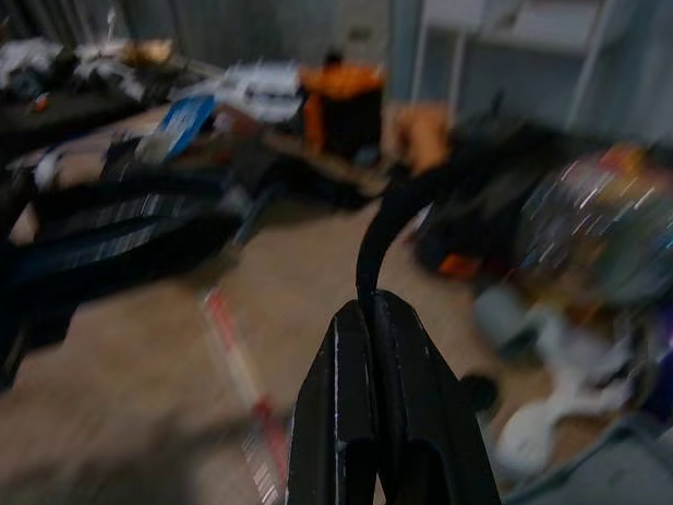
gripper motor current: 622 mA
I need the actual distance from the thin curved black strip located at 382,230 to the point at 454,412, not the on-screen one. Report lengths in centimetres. 4.8 centimeters
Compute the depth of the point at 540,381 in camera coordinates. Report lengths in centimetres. 23.8 centimeters
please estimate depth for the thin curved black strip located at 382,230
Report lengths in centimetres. 10.6 centimeters
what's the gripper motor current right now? it's 622 mA
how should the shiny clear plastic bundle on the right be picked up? grip it gently and lift slowly so the plastic doesn't tear or slip.
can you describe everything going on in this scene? it's a blurry view of a cluttered room with a tan floor, seen past a dark gripper with a curved black strip sticking up from it. there are piles of stuff all around, including an orange and black bag or box near the back and a big shiny clear plastic bundle on the right. a red and white strip lies on the floor, and a white frame stands against the back wall.
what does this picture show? a blurry, messy room with bags and assorted items piled around a patch of tan floor, with a dark gripper in front.
